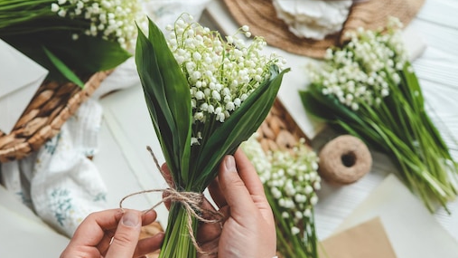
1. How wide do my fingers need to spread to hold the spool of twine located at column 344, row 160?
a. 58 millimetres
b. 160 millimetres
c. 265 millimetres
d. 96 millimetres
a.
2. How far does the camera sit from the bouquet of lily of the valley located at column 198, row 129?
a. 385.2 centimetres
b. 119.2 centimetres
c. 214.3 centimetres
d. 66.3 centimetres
d.
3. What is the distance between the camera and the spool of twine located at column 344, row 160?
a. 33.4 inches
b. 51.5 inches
a.
